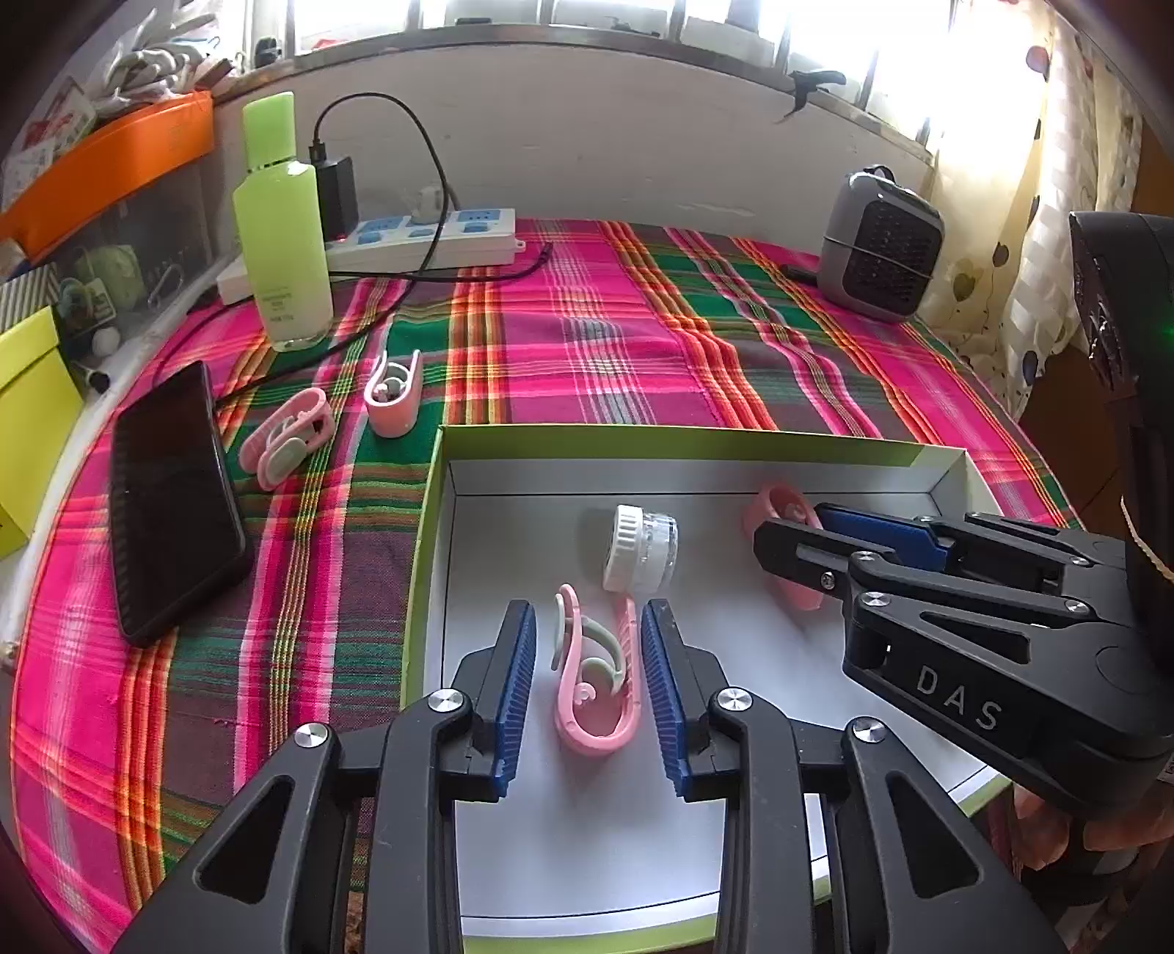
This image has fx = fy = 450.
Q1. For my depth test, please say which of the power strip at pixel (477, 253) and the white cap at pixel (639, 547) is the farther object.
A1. The power strip.

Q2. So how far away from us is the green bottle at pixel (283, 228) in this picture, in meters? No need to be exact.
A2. 0.17 meters.

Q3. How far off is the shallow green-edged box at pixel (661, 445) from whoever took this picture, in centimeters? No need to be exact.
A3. 15 centimeters.

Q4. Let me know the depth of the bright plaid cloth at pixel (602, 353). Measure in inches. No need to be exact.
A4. 9 inches.

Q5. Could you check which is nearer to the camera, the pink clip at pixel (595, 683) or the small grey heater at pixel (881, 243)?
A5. The pink clip.

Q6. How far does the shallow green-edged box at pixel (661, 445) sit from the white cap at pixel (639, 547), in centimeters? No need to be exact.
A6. 4 centimeters.

